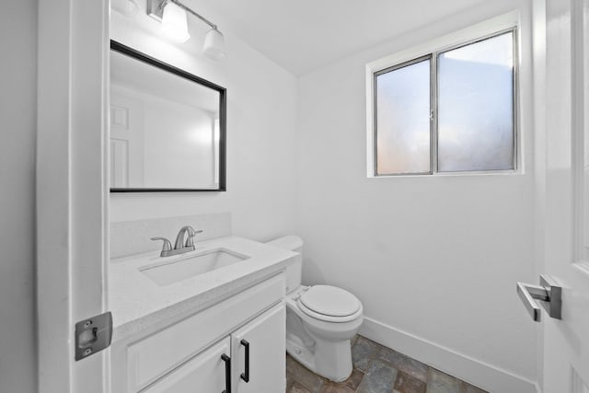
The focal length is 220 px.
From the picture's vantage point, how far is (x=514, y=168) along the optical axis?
1.29m

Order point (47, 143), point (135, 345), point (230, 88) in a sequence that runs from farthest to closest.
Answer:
1. point (230, 88)
2. point (135, 345)
3. point (47, 143)

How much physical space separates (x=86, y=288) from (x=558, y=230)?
0.87 meters

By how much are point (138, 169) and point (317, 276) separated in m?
1.55

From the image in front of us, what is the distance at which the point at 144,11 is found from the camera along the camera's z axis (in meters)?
1.08

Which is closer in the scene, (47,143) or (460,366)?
(47,143)

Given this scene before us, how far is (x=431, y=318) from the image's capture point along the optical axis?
1.42m

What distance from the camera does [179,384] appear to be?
651 millimetres

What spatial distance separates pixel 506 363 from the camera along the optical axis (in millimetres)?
1195

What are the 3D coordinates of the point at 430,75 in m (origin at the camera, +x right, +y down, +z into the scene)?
(0.97, -0.86, 1.54)

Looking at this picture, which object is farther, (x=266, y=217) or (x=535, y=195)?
(x=266, y=217)

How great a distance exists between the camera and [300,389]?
49.1 inches

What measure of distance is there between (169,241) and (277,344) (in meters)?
0.74

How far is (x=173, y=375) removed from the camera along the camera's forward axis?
64 centimetres

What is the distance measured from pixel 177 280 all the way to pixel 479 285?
1670mm

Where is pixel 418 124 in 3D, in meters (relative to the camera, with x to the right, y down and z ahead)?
(0.92, -0.53, 1.60)

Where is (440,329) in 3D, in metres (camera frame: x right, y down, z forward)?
(0.94, 0.86, 1.39)

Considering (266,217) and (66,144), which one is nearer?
(66,144)

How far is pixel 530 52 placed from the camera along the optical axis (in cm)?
112

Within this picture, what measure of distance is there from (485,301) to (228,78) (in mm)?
2109

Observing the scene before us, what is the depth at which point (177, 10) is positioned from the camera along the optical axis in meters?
1.08

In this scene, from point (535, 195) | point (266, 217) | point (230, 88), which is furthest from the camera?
point (266, 217)

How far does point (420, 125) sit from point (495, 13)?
0.67 meters
